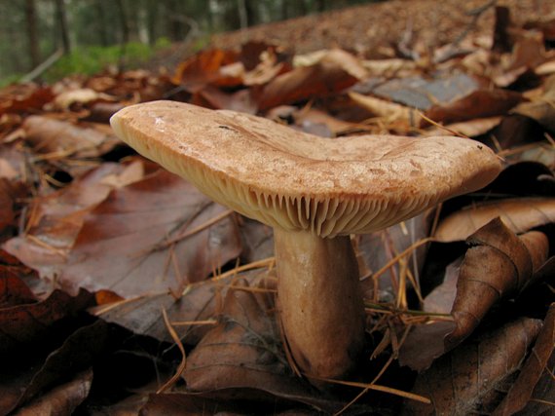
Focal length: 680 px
**Let me know the depth of pixel (311, 76). No need to be exact.**
Approximately 26cm.

**I'm trying to tell which is farther from the camera, the wet leaf at (150, 239) or the mushroom at (310, 204).**
The wet leaf.

**which is deeper pixel (206, 217) or the curled dead leaf at (493, 274)**
Pixel (206, 217).

